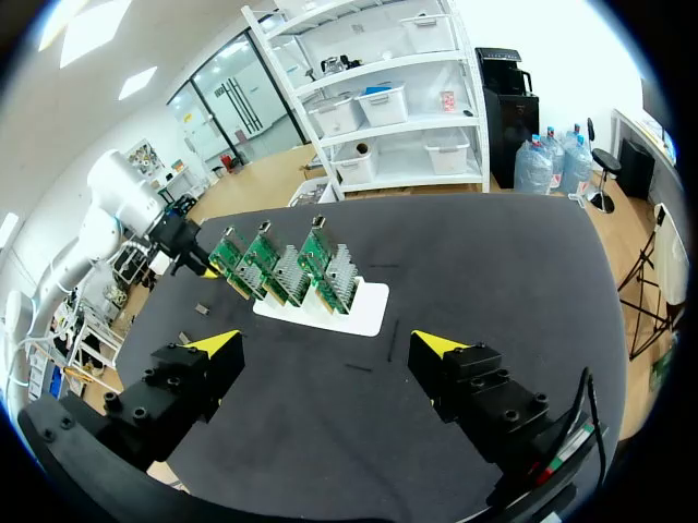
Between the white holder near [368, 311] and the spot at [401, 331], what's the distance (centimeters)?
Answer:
5.6
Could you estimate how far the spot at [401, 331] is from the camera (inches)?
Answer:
10.5
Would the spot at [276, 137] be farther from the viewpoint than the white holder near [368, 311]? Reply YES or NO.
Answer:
YES
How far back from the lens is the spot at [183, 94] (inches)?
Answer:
101.3
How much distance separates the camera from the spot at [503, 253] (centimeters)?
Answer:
27.3
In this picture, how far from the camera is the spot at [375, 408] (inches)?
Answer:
8.4
